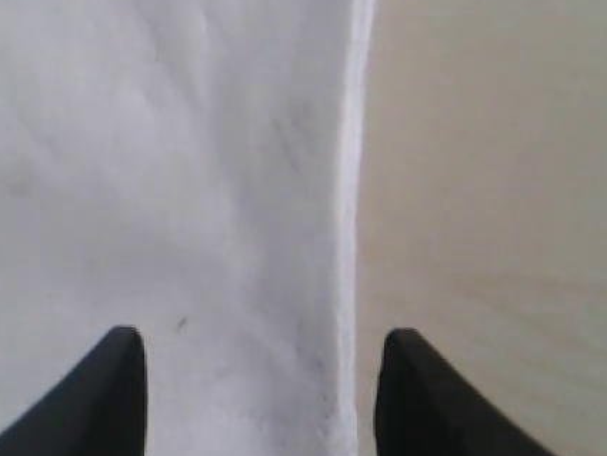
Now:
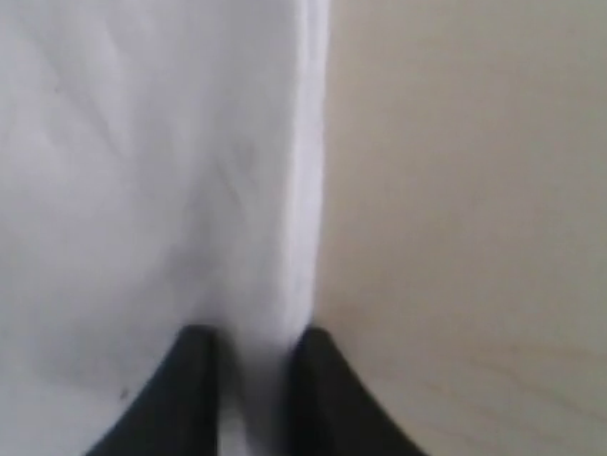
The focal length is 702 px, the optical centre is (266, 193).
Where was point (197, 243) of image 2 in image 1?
[254, 186]
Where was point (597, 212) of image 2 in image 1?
[567, 161]
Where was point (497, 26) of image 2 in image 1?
[494, 14]
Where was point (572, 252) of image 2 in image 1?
[548, 194]
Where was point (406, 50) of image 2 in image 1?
[426, 31]
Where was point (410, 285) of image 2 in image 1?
[422, 223]
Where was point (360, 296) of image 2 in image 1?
[382, 233]
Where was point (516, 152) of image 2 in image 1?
[506, 112]
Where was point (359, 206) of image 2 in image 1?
[385, 156]
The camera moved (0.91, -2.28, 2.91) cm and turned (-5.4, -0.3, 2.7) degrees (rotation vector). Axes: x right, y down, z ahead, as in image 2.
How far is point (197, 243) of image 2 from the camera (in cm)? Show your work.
In image 1: (254, 186)
Lens distortion: small
Corrected for the turn = (254, 186) rotated by (5.4, 0.3, -2.7) degrees = (256, 120)
Shift in y = 120 - 243 = -123 px
Pixels from centre = 120 - 193 = -73 px
Depth = (focal length * move down - pixels from centre * move ahead) / shift = (702 * (-2.28) - (-73) * 2.91) / (-123) = (-1600.56 - (-212.43)) / (-123) = -1388.13 / (-123) = 11.3 cm
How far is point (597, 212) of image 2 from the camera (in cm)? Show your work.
In image 1: (567, 161)
Lens distortion: small
Corrected for the turn = (567, 161) rotated by (5.4, 0.3, -2.7) degrees = (571, 80)
Shift in y = 80 - 212 = -132 px
Pixels from centre = 80 - 193 = -113 px
Depth = (focal length * move down - pixels from centre * move ahead) / shift = (702 * (-2.28) - (-113) * 2.91) / (-132) = (-1600.56 - (-328.83)) / (-132) = -1271.73 / (-132) = 9.6 cm
